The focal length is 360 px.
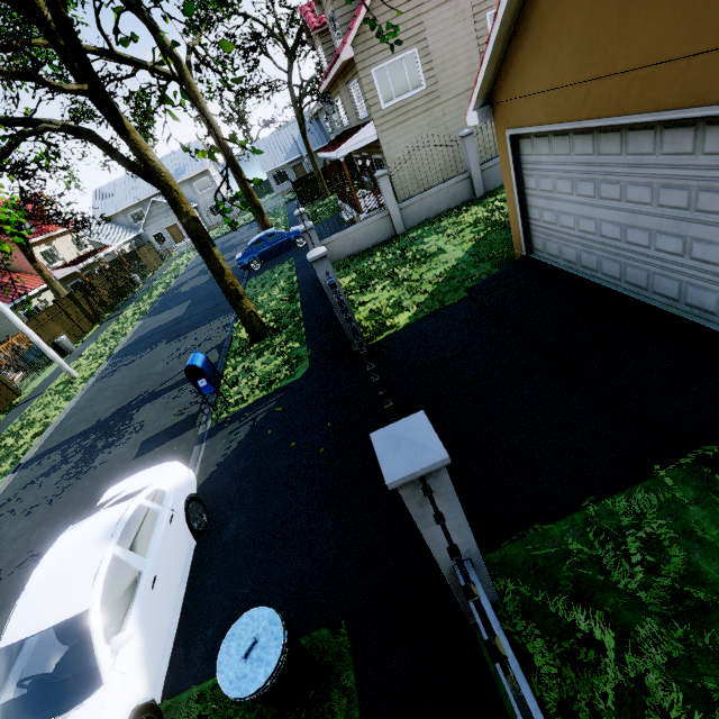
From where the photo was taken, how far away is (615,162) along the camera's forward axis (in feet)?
16.5

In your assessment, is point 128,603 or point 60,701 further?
point 128,603

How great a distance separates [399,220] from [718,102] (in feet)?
36.2

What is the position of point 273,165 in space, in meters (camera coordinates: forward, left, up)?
(44.69, 10.68, 24.09)

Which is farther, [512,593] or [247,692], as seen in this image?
[512,593]

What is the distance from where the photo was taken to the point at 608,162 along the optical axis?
512 cm

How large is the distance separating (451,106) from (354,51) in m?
4.55

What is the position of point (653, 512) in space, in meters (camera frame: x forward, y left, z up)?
(3.65, -2.98, -1.56)

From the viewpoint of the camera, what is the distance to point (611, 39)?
4.22 meters

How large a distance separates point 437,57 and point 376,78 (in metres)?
2.60

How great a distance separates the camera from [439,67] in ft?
48.5

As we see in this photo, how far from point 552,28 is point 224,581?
8.92m

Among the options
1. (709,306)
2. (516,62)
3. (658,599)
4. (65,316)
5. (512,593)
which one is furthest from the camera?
(65,316)

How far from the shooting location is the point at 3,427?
14430 mm

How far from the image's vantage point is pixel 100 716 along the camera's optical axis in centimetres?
349

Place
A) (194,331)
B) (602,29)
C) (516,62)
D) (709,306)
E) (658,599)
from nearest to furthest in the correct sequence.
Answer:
(658,599) < (602,29) < (709,306) < (516,62) < (194,331)

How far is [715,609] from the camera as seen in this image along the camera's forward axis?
2.96 meters

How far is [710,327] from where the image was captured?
4621mm

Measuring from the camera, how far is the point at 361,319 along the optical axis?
9.53 metres

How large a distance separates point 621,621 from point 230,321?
1417 centimetres

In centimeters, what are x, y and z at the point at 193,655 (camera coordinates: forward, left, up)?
(446, 206, -368)

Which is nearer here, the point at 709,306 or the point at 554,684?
the point at 554,684

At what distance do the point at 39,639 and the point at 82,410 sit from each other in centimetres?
1022
